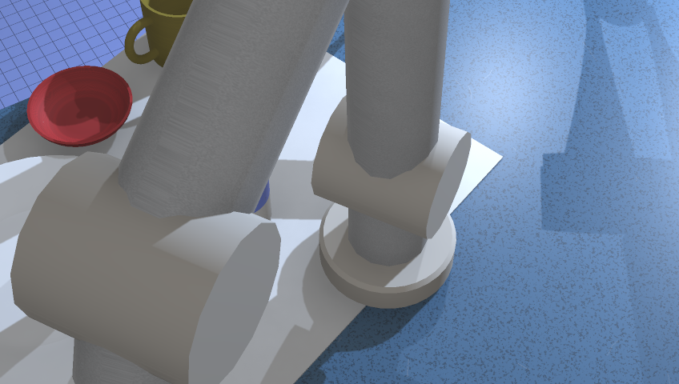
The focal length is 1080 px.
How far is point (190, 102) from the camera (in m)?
0.54
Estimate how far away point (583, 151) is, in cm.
111.7
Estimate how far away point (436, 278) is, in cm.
98.8
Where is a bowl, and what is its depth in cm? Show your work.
Location: (80, 106)
Edge pixels: (27, 106), (131, 106)
Size in pixels = 131 − 27 = 104 px
Physical size ≈ 10.7 cm
Depth = focal length × physical size / size in pixels = 1080 × 10.7 / 104 = 111.1 cm
